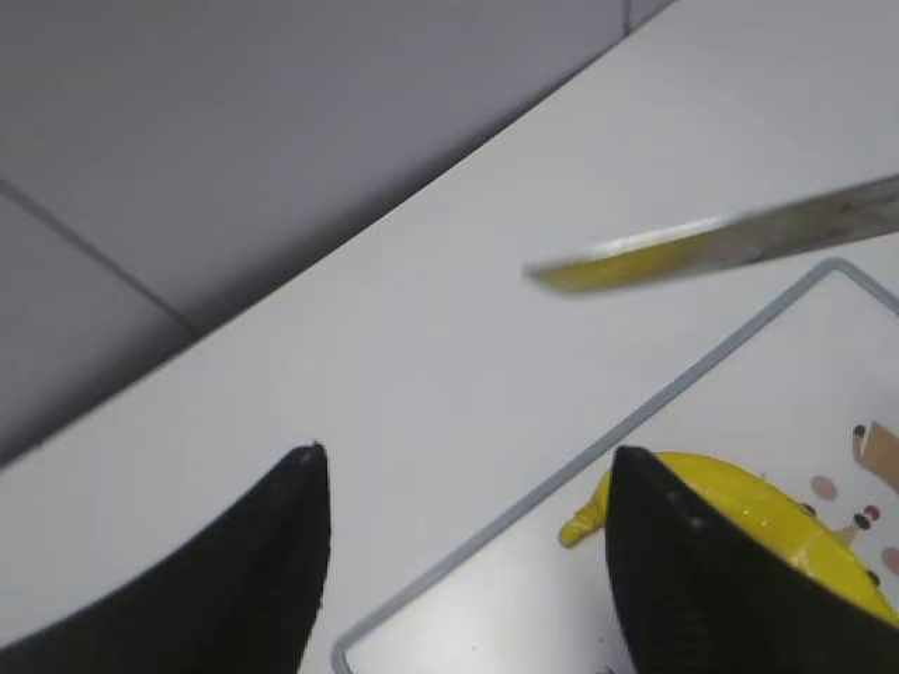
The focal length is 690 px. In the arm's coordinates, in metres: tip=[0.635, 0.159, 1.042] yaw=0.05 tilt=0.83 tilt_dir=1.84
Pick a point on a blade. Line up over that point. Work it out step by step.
Blade: at (863, 211)
Spot straight below the gripper: (574, 603)
Error right in the picture ≈ 0.178 m
Error up in the picture ≈ 0.210 m
Picture right, in the arm's axes = (cos(yaw), sin(yaw)) = (cos(0.05), sin(0.05)) = (0.999, 0.050)
Picture up, in the arm's axes = (-sin(yaw), cos(yaw)) = (-0.050, 0.999)
Move = error right * picture right + error up * picture up = 0.178 * (0.999, 0.050) + 0.210 * (-0.050, 0.999) = (0.167, 0.219) m
New position = tip + move = (0.635, 0.159) + (0.167, 0.219) = (0.802, 0.378) m
Distance to move = sqrt(0.167^2 + 0.219^2) = 0.275 m
Lined up already (within 0.02 m)? 0.275 >= 0.02, so no
